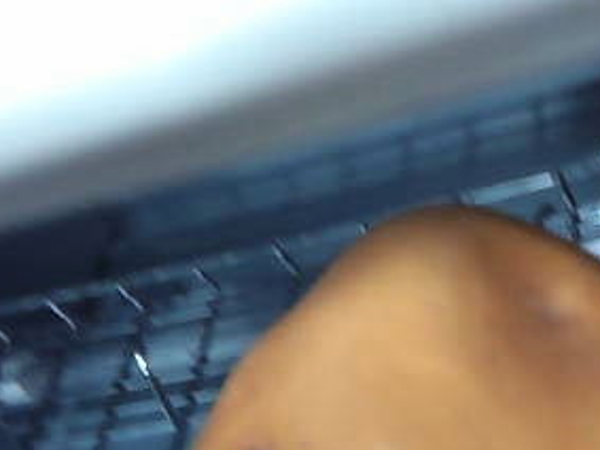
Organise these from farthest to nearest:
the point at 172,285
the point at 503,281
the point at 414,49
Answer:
the point at 172,285 → the point at 503,281 → the point at 414,49

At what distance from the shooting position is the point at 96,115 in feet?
0.28

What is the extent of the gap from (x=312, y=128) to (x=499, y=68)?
0.056ft

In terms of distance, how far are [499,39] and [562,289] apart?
0.04 metres

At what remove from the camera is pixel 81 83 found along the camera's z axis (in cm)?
8.5

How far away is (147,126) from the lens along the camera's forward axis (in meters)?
0.09

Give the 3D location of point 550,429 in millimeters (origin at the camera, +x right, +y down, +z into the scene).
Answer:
(23, 19, 84)

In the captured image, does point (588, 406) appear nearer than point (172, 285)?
Yes

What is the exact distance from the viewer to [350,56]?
73 mm

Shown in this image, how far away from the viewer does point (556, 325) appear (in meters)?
0.09

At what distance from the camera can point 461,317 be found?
3.47 inches

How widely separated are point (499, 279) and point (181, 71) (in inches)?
1.42

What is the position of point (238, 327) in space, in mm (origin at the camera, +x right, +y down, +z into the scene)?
(-19, 33, 307)

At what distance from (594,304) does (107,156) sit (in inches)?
1.93

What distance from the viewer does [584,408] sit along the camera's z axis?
86 mm

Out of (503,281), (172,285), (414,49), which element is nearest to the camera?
(414,49)

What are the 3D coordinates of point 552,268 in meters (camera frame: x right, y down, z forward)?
(0.026, 0.004, 0.096)

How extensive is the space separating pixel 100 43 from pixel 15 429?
0.855 ft

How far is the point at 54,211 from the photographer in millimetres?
101

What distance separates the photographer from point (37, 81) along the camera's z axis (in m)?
0.09

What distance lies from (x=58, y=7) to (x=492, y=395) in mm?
49

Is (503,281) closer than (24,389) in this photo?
Yes

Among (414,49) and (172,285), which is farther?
(172,285)
